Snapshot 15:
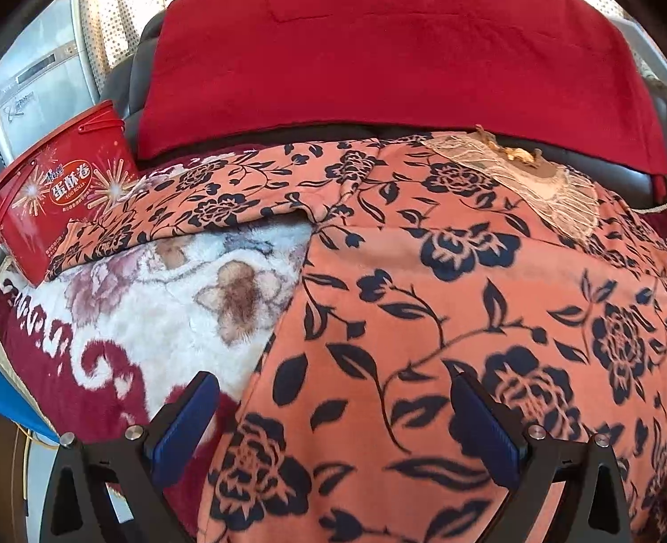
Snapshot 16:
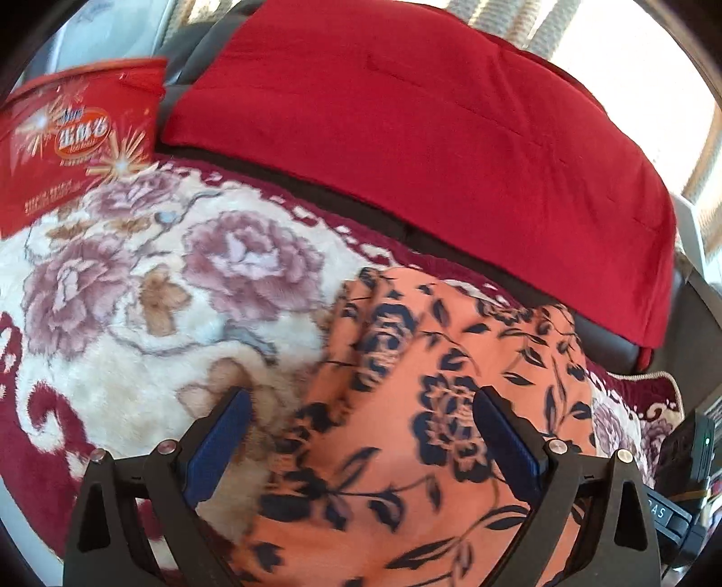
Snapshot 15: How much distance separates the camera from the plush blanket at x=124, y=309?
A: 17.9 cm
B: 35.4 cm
A: 17.9 cm

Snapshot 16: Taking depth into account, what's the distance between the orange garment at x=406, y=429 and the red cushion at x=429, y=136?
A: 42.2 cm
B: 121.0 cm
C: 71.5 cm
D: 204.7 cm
A: 42.2 cm

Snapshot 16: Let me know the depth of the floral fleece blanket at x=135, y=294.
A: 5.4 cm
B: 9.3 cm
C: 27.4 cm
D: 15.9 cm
D: 15.9 cm

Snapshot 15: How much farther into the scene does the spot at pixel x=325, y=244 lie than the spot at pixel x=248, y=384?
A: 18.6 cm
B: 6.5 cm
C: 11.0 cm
B: 6.5 cm

